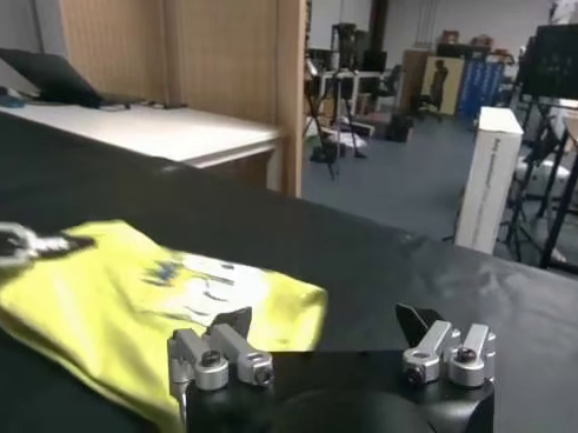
The surface at (393,125) and the surface at (225,293) differ in depth, and the closer of them is the surface at (225,293).
The actual distance between the surface at (225,293) and the surface at (139,224) is close to 29.0 cm.
From the lens, the surface at (393,137) is about 518.0 cm away.
The z-distance from the camera to the surface at (489,179) is 109.9 cm.
The straight-line distance between the surface at (393,125) and the surface at (393,137) is 15.5 cm.
Of the surface at (409,194) and the surface at (139,224), the one with the larger depth is the surface at (409,194).
The surface at (371,228) has a depth from the camera of 63.6 cm.
